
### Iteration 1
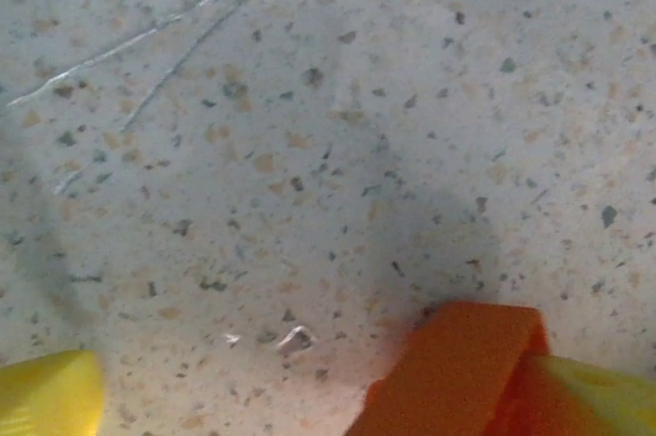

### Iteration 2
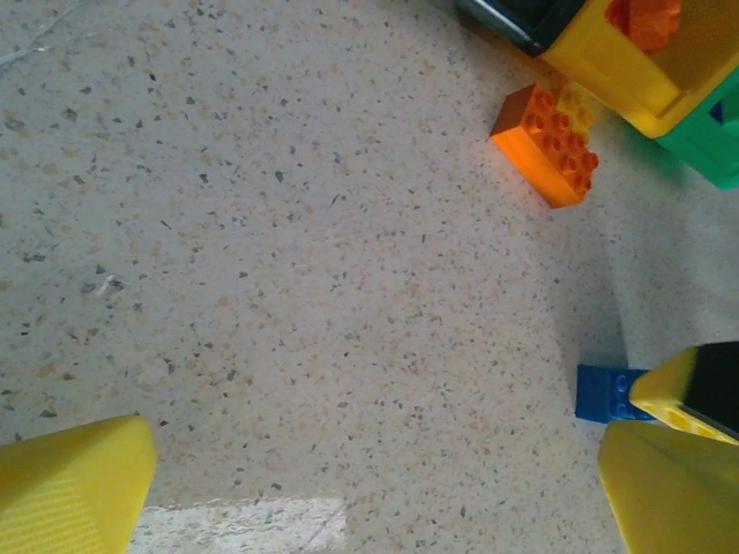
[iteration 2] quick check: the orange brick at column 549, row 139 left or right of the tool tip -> right
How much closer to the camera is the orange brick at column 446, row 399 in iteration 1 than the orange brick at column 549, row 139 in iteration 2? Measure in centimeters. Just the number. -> 15.3
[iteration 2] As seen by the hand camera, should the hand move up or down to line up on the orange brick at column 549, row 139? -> up
